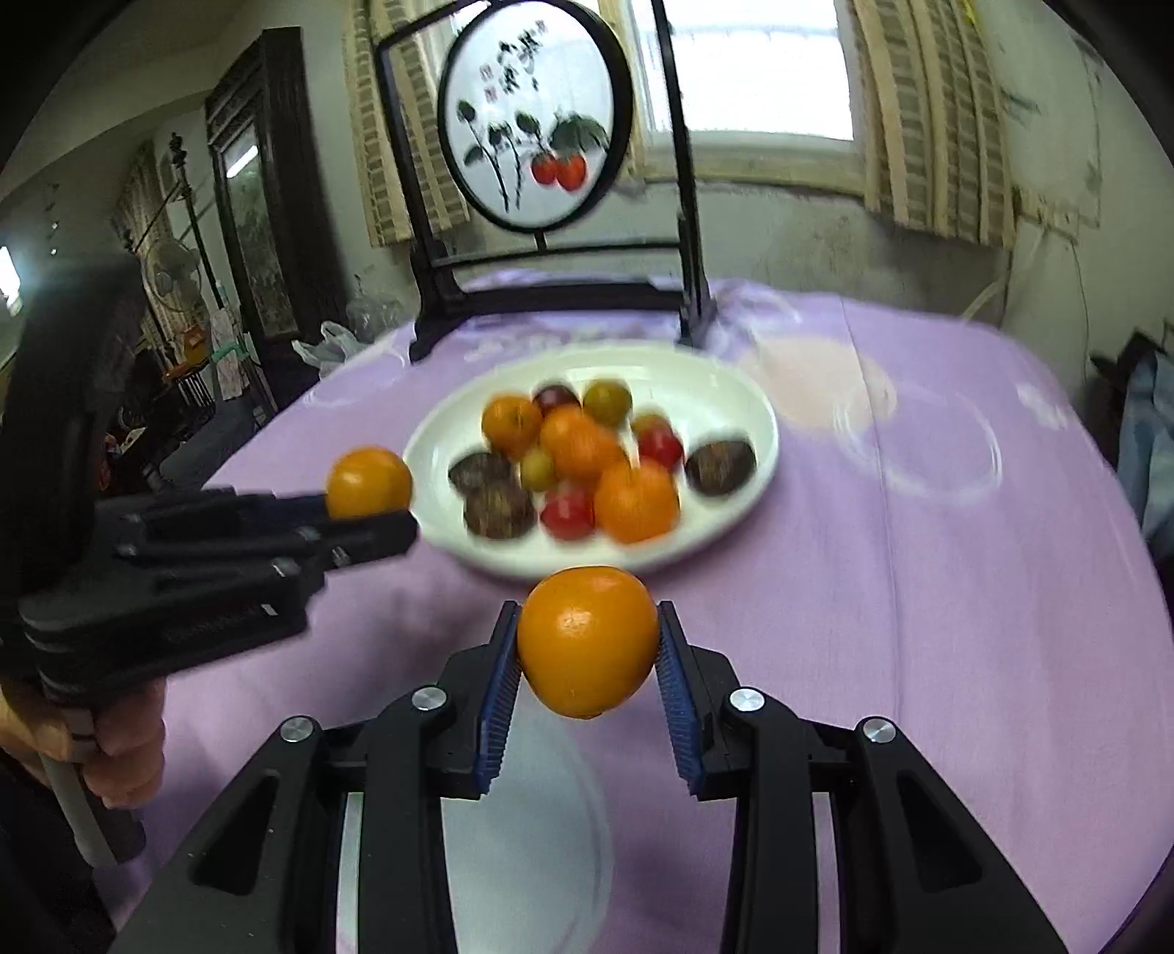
Find the real distance, not the image one, between the orange at pixel column 588, row 630 and the white oval plate at pixel column 706, row 398. [centimetres] Round it. Use a full sentence.
A straight line from the orange at pixel column 588, row 630 to the white oval plate at pixel column 706, row 398 would be 27 cm long.
The orange at pixel column 588, row 630 vs the dark brown wrinkled fruit at pixel column 483, row 468, which is nearer the lens? Use a full sentence.
The orange at pixel column 588, row 630 and the dark brown wrinkled fruit at pixel column 483, row 468 differ in depth, and the closer of them is the orange.
Can I get the width of the orange at pixel column 588, row 630? [centimetres] Round it. Use a full sentence.
Edge to edge, the orange at pixel column 588, row 630 spans 3 cm.
